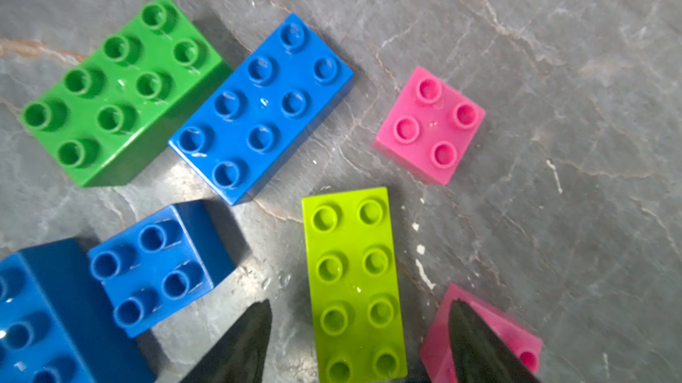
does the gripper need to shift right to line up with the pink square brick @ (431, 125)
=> Yes.
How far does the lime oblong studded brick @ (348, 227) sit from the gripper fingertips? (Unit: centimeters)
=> 2.9 centimeters.
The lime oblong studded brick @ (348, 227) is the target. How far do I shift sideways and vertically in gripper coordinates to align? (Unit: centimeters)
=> Left 0.6 centimeters / up 2.4 centimeters.
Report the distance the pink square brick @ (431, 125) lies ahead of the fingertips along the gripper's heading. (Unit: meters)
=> 0.034 meters.
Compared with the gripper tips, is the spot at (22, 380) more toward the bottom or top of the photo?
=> Bottom.
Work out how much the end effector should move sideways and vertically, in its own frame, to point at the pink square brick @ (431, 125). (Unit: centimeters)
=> Right 2.5 centimeters / up 5.4 centimeters.
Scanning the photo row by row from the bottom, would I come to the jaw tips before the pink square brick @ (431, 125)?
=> Yes.
